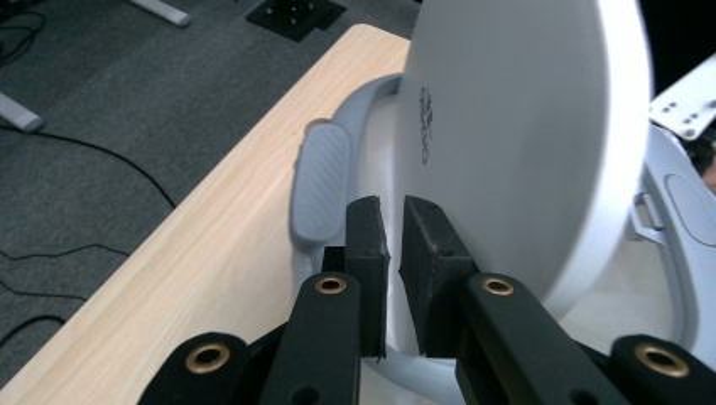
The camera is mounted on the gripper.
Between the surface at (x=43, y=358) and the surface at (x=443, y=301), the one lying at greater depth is the surface at (x=43, y=358).
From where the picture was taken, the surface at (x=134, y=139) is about 131.2 cm away.
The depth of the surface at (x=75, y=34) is 157.3 cm.
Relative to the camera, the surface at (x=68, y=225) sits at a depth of 113.8 cm.
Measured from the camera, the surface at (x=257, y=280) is 40.7 cm away.
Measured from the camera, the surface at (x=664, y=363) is 5.6 cm away.
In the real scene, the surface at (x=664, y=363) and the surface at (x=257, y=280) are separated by 39.0 cm, point to point.
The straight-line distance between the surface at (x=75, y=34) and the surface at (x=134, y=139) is 70.2 cm.
